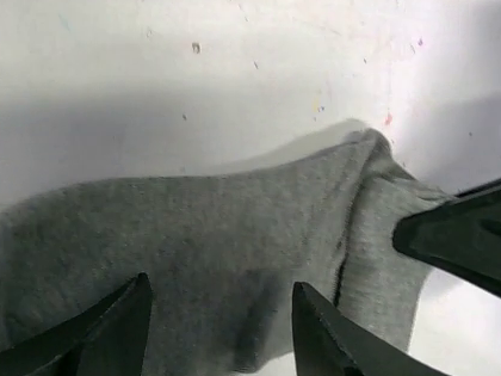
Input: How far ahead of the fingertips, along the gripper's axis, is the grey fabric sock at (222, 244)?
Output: 2.4 centimetres
